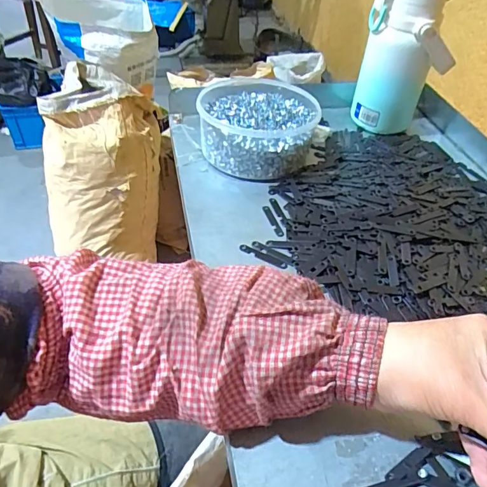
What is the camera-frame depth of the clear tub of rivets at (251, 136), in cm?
55.9
